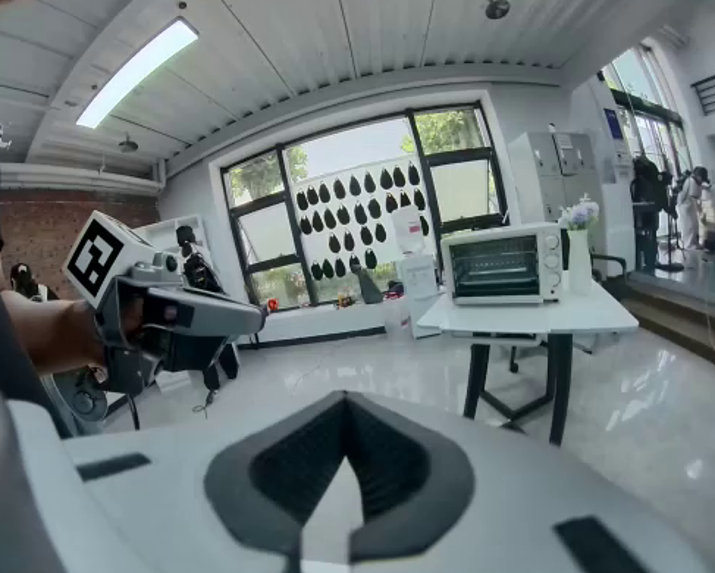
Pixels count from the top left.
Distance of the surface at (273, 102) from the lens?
Roughly 2.02 metres.

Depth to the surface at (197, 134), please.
It's roughly 2.06 metres from the lens.

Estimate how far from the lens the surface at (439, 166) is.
That's 2.44 metres.

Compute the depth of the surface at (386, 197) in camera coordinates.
Estimated at 2.58 metres.

